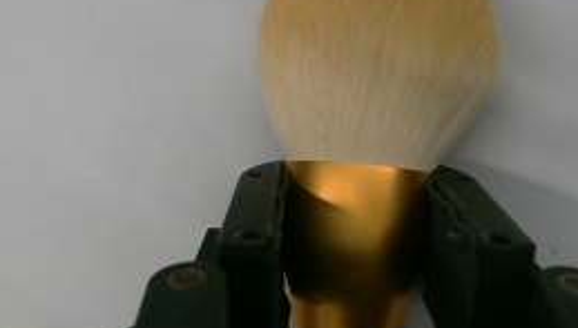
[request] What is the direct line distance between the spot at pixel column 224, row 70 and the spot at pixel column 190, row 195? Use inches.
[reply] approximately 1.3 inches
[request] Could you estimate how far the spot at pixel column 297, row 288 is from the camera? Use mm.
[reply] approximately 85 millimeters
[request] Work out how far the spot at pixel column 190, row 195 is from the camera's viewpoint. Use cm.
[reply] approximately 12.0 centimeters
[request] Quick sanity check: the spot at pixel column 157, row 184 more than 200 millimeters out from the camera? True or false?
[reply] false
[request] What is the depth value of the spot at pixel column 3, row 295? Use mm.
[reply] approximately 127 millimeters
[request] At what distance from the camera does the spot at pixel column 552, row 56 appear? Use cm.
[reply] approximately 10.8 centimeters
